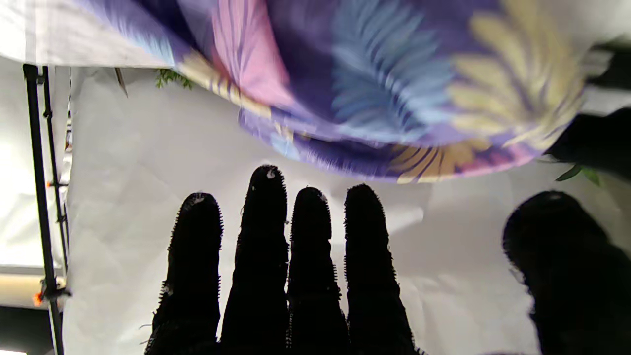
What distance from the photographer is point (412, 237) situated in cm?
80.7

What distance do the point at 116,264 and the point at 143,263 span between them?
0.231ft

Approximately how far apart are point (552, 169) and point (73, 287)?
1.350m

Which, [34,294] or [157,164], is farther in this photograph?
[34,294]

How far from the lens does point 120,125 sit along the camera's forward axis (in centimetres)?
65.8

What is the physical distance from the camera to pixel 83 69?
65.0cm

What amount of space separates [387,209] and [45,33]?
0.800 meters

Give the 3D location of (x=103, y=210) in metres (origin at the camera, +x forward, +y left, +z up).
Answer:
(0.663, 0.508, -0.074)

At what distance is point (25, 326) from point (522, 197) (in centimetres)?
237.9

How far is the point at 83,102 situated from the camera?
25.70 inches

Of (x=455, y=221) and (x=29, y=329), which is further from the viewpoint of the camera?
(x=29, y=329)

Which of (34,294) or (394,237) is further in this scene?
(34,294)

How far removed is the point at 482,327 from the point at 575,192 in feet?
1.555

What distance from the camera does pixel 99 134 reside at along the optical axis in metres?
0.658

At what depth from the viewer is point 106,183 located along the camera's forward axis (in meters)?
0.662

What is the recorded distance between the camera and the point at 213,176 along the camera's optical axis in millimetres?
654

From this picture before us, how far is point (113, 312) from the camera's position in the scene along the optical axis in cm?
66.4

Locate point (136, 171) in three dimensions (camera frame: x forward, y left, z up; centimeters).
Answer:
(65.8, 42.2, 2.2)

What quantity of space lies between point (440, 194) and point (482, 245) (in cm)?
18.4

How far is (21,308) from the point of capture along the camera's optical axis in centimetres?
142.3

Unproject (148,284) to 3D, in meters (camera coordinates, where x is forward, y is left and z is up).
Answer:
(0.663, 0.398, -0.255)
